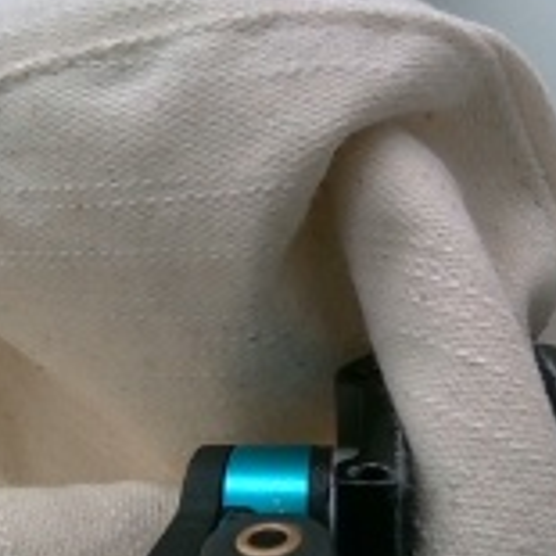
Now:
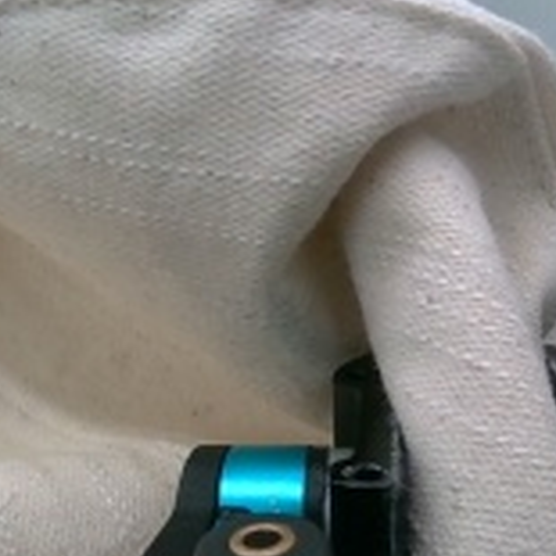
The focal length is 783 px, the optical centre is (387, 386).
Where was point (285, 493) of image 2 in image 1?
moved
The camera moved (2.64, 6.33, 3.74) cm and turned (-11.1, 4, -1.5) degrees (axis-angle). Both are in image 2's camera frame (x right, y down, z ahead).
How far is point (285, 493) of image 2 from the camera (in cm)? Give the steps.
Same point in image 1: it moved, so can't triangulate
Depth by eye ~ 8.6 cm
